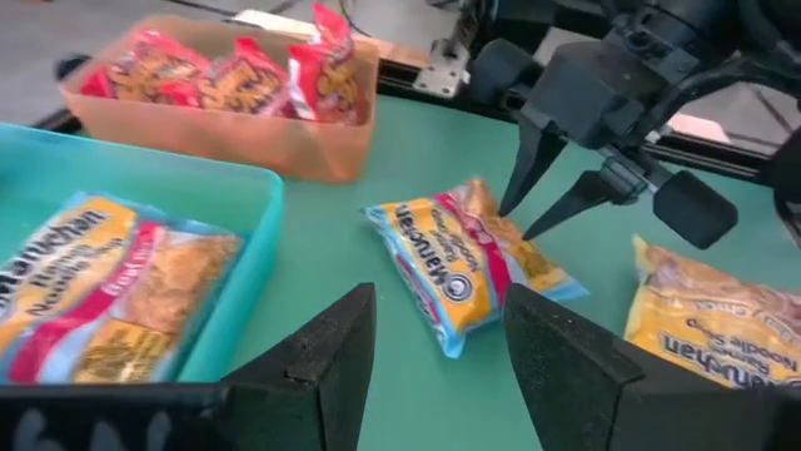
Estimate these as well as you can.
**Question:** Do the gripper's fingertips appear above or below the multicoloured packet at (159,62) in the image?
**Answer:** The gripper's fingertips appear below the multicoloured packet at (159,62) in the image.

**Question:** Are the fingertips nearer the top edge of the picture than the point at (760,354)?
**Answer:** Yes.

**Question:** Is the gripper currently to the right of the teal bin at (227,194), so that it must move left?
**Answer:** Yes.

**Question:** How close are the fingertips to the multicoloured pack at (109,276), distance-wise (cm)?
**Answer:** Approximately 22.1 cm.

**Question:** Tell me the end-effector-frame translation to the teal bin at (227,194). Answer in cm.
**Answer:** In the end effector's own frame, reaching the teal bin at (227,194) takes a move of 13.8 cm to the left, 2.0 cm down and 18.4 cm forward.

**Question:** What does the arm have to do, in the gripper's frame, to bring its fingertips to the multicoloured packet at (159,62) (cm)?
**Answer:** To get to the multicoloured packet at (159,62): 23.9 cm to the left, 7.4 cm up and 30.7 cm forward.

